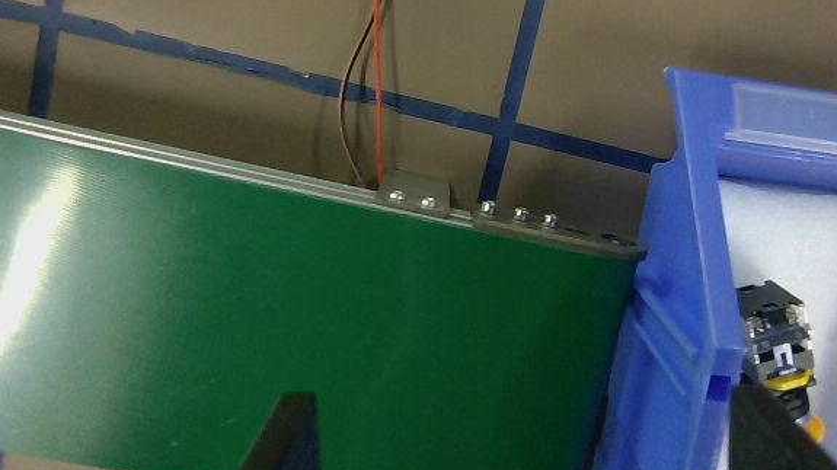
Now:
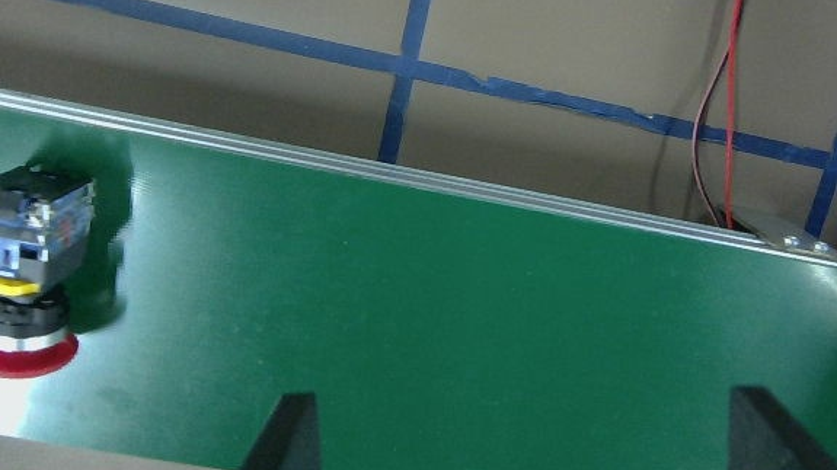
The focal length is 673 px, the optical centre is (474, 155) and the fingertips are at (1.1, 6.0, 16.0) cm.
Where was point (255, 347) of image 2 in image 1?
out of view
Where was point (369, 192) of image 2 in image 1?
out of view
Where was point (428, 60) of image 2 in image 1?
[73, 11]
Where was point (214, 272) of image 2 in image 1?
out of view
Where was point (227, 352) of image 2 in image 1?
out of view
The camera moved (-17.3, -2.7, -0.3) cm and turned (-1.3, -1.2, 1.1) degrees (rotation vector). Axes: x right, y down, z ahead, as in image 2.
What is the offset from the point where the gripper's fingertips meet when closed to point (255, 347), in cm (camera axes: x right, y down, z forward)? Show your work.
Match in image 1: out of view, so can't triangulate
Estimated depth ≈ 29.6 cm
Right of the camera = (x - centre x) · depth / focal length = (255 - 474) · 29.6 / 673 = -9.6 cm
Down from the camera = (y - centre y) · depth / focal length = (347 - 155) · 29.6 / 673 = 8.4 cm
Offset = (right, down, depth) - fingertips = (-9.6, 8.4, 29.6) - (1.1, 6.0, 16.0) = (-10.7, 2.4, 13.6) cm
Would the fingertips close on that exact spot? no
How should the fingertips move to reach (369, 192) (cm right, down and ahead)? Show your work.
Match in image 1: out of view, so can't triangulate
Estimated depth ≈ 28.4 cm
Right of the camera = (x - centre x) · depth / focal length = (369 - 474) · 28.4 / 673 = -4.4 cm
Down from the camera = (y - centre y) · depth / focal length = (192 - 155) · 28.4 / 673 = 1.6 cm
Offset = (right, down, depth) - fingertips = (-4.4, 1.6, 28.4) - (1.1, 6.0, 16.0) = (-5.5, -4.4, 12.4) cm
Would the fingertips close on that exact spot? no
